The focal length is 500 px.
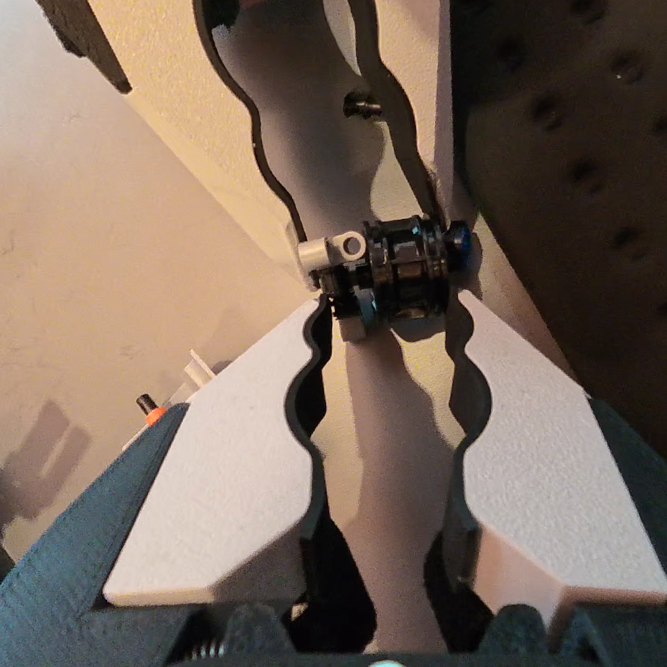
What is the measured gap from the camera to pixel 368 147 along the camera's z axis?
6.90 inches

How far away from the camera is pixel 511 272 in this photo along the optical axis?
15.3cm

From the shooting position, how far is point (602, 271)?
126mm

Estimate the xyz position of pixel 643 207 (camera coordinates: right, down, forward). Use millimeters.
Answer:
(82, -33, 124)

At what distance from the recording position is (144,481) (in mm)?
80

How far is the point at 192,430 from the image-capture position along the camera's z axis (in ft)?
0.293

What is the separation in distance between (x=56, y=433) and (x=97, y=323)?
0.045 m

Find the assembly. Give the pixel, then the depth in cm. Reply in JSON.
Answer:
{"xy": [391, 265], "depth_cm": 13.4}

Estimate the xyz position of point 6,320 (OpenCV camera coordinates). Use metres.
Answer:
(-0.131, -0.004, 0.223)

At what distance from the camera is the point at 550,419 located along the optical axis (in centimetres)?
8.4

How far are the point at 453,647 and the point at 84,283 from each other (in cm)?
18.7

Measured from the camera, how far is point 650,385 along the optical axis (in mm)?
119

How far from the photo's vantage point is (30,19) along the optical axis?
23.9cm
